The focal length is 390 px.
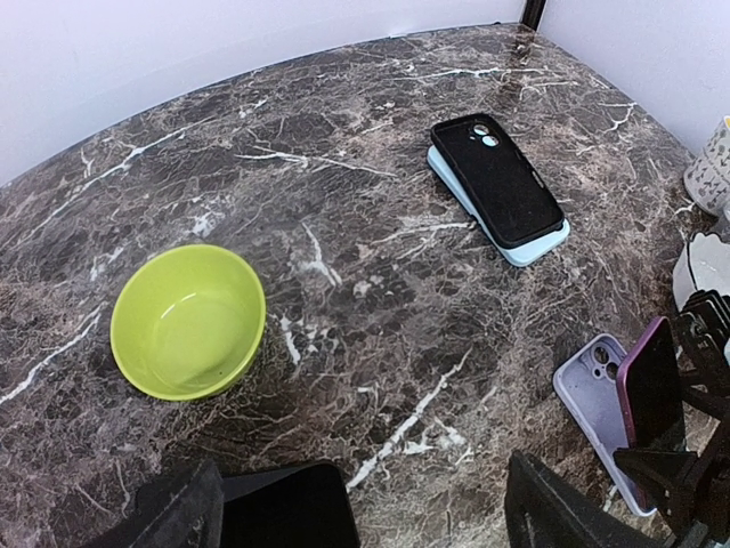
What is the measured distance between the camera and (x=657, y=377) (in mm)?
201

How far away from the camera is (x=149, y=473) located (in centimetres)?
23.0

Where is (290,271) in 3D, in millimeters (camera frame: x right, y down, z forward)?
(-54, -4, 320)

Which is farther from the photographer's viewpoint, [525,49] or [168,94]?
[525,49]

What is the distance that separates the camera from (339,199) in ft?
1.189

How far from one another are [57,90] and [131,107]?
0.113 m

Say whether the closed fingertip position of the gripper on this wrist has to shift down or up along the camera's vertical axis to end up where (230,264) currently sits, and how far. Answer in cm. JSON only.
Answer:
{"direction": "up", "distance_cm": 6.2}

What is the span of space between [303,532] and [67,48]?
0.559 meters

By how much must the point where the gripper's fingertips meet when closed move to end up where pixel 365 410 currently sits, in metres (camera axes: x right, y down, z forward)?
(0.005, 0.040, 0.171)

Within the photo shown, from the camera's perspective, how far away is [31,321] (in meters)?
0.283

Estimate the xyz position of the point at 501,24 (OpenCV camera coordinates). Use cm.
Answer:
(28.8, -49.6, 62.8)

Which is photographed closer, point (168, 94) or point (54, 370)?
point (54, 370)

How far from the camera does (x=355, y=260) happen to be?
0.327 metres

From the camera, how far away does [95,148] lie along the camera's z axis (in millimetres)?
404

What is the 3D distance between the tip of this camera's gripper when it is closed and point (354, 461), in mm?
168

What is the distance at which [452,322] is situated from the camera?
0.985ft

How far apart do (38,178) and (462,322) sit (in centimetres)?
52.7

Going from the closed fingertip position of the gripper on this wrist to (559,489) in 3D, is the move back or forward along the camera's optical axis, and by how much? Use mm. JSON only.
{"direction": "back", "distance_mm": 24}

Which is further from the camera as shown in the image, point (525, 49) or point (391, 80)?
point (525, 49)

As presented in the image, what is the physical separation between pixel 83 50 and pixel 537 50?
0.715 metres

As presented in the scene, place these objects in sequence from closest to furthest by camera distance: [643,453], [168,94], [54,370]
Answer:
[643,453] < [54,370] < [168,94]

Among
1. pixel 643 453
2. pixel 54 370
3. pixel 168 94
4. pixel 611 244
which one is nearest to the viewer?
pixel 643 453

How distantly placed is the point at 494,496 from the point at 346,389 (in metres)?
0.132

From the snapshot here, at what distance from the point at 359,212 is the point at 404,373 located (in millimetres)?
152

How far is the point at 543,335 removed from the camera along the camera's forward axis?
296 millimetres

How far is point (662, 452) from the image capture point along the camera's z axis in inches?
6.49

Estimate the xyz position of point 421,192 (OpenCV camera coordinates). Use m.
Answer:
(0.064, -0.081, 0.371)
